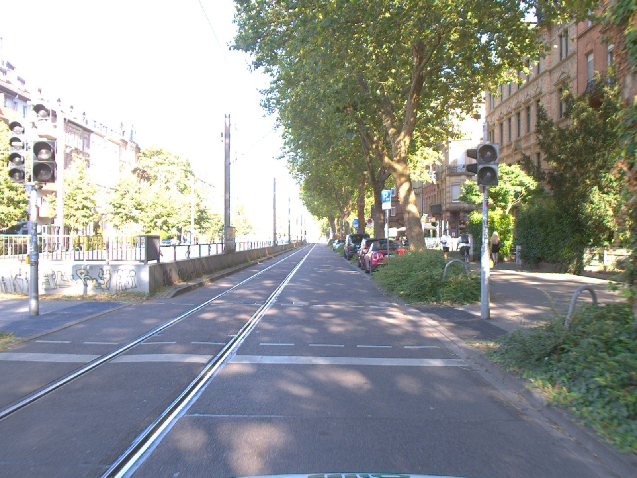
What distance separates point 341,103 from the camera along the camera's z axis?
68.9 feet

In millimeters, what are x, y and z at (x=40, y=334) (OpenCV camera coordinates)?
(-3893, 1274, 9061)

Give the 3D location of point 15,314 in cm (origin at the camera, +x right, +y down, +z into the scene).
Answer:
(-520, 123, 1109)

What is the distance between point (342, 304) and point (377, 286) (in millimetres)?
6996

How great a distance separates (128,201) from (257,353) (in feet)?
222

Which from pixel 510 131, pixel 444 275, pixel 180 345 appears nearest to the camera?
pixel 180 345

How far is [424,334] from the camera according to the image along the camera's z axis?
9.74 m

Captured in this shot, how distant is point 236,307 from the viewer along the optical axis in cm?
1314

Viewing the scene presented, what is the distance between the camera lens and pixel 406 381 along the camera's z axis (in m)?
6.39

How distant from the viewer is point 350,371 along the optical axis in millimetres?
6852

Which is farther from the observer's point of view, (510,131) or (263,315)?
(510,131)

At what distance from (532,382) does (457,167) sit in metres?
71.1

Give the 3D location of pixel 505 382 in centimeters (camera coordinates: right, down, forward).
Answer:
(182, 134, 626)

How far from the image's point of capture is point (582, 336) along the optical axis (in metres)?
5.90

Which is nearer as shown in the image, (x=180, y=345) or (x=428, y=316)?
(x=180, y=345)

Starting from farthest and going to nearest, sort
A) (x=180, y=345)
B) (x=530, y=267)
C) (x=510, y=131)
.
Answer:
(x=510, y=131) > (x=530, y=267) > (x=180, y=345)

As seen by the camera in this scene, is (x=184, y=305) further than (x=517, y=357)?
Yes

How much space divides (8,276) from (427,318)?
1071 centimetres

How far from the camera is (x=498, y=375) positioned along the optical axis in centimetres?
676

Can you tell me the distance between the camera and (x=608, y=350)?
563 centimetres

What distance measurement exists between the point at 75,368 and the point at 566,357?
16.7ft

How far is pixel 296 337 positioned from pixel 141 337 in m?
2.16

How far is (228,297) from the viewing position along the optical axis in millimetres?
15651
